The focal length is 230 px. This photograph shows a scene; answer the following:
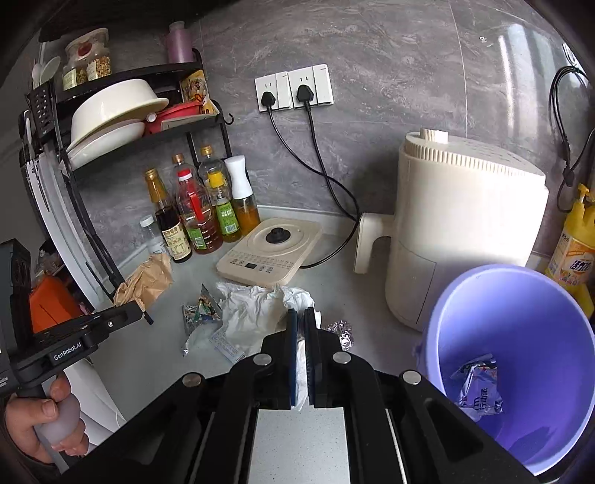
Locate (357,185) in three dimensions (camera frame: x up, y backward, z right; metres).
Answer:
(0.150, -0.465, 0.131)

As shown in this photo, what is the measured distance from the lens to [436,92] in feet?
0.890

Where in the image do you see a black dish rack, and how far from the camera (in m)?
(144, 145), 0.330 m

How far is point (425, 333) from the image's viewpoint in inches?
5.33

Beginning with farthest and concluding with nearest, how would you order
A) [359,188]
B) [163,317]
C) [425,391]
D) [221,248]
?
[221,248] → [359,188] → [163,317] → [425,391]

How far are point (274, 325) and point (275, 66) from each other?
0.507 meters

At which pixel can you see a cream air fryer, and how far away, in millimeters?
[465,223], 182 millimeters

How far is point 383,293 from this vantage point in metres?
0.377

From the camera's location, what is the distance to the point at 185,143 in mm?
582

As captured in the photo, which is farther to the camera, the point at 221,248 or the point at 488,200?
the point at 221,248

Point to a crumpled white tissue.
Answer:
(257, 311)

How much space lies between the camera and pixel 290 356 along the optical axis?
8.1 cm

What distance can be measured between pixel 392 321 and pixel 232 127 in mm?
572

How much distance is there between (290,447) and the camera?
7.80 inches

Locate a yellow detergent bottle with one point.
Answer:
[573,253]

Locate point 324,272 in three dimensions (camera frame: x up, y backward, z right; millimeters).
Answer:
(-34, -447, 54)

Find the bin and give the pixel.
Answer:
(521, 294)

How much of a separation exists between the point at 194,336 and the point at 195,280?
163 mm

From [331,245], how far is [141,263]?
0.511 meters

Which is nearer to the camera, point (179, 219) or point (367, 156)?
point (367, 156)

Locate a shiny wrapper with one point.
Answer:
[480,387]

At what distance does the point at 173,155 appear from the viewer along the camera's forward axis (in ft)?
1.833

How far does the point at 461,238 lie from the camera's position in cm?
19.1
